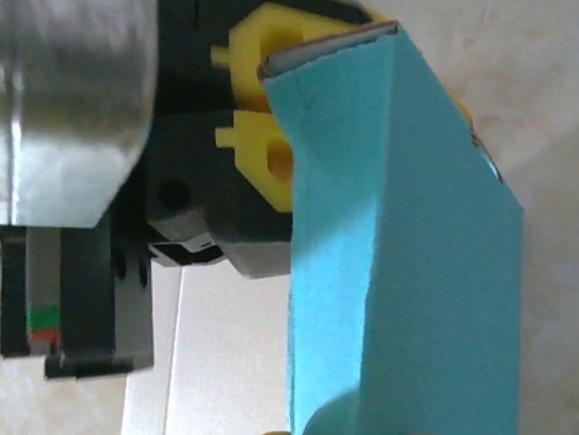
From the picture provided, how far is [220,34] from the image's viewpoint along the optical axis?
11.0cm

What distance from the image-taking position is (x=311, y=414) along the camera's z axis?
0.080 meters

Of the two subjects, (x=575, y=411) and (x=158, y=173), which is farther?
(x=575, y=411)

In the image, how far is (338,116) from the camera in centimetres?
8.4

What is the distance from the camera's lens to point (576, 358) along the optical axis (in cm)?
16.8

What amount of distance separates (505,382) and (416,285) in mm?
78

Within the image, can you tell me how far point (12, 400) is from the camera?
0.310 m

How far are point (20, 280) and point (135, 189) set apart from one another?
0.025 meters

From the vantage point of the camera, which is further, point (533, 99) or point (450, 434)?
point (533, 99)

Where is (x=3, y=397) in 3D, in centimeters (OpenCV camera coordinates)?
(-16.4, 10.4, 31.5)

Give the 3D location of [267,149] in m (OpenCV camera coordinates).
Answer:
(-0.004, -0.013, 0.105)

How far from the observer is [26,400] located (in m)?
0.305

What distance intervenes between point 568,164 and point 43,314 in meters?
0.172

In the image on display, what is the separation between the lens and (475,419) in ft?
0.392

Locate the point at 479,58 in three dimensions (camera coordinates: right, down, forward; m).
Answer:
(0.076, -0.063, 0.210)

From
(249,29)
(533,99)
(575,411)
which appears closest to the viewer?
(249,29)

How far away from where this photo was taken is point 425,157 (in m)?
0.096

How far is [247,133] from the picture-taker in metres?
0.104

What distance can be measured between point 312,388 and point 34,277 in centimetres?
5.1

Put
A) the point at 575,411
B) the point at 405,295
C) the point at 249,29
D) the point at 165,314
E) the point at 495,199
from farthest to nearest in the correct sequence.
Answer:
1. the point at 165,314
2. the point at 575,411
3. the point at 495,199
4. the point at 249,29
5. the point at 405,295

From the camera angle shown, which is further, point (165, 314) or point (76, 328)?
point (165, 314)

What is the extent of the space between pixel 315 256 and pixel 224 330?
0.562 ft
